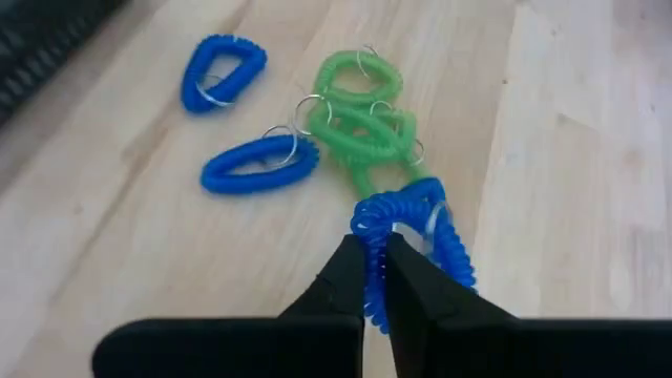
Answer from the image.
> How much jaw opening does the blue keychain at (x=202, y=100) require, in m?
0.036 metres
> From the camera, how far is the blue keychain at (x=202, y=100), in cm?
18.8 centimetres
